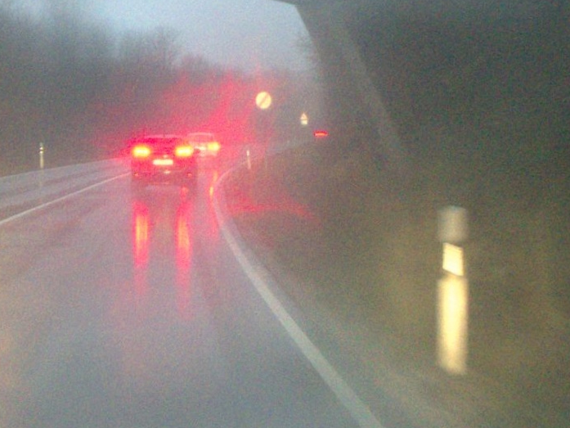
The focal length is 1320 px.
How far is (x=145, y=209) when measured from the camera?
33861 mm

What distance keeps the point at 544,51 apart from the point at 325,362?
28564mm

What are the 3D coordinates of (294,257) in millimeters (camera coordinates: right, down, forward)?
(118, 546, 17667)

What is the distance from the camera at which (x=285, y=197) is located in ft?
157

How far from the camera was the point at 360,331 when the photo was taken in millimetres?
11103

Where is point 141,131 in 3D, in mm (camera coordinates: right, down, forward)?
(-3679, -2013, 33696)

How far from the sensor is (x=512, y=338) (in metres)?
9.91

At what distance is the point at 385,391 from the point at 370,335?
2.17 meters

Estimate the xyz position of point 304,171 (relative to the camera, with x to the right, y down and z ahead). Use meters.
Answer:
(0.68, -1.47, 47.65)

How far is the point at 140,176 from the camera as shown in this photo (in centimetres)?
3387

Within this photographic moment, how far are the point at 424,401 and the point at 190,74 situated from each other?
39645 millimetres

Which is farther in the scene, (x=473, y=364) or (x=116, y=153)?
(x=116, y=153)

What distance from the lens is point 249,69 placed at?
4744 cm

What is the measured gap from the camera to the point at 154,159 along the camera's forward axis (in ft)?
111

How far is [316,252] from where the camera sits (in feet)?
59.4

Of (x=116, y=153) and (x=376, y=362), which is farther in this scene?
(x=116, y=153)

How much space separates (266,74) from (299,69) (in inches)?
47.8

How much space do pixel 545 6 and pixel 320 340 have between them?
100ft

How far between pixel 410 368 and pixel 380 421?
6.19 feet

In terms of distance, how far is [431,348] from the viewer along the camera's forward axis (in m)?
9.23
